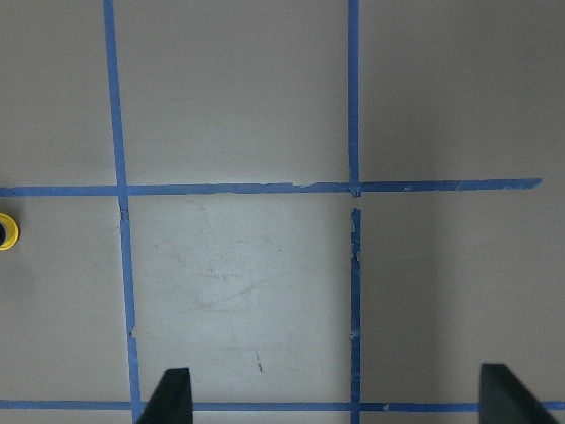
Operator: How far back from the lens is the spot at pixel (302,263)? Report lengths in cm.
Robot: 49.4 centimeters.
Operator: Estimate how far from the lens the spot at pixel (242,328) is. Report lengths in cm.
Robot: 50.9 centimeters.
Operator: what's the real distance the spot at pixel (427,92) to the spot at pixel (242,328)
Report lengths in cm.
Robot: 30.9 centimeters.
